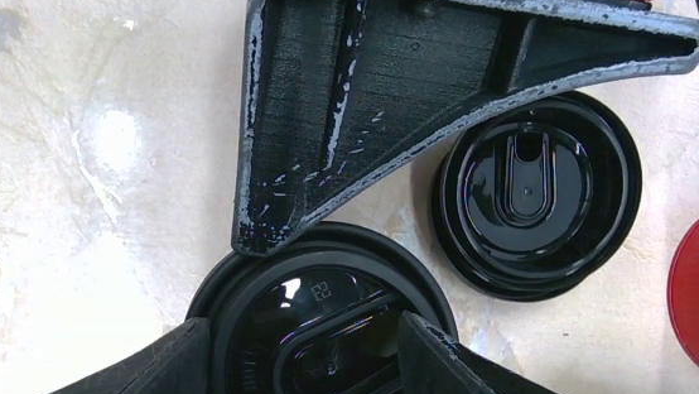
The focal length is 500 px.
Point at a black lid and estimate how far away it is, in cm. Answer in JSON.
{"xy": [535, 201], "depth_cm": 23.8}
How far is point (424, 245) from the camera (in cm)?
25.7
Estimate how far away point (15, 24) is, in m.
0.236
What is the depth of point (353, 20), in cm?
10.6
